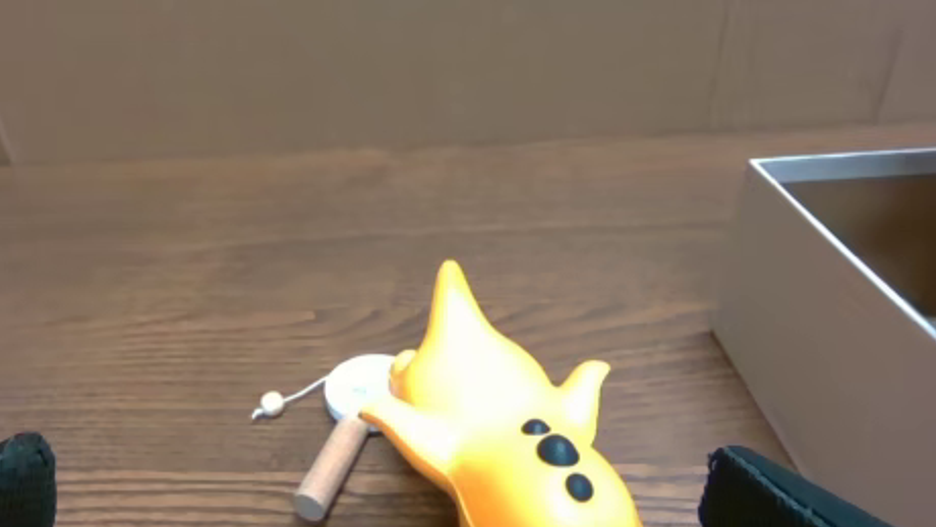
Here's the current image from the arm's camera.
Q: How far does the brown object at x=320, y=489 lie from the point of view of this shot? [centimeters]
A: 27.5 cm
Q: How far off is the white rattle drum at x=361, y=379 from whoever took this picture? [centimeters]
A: 34.2 cm
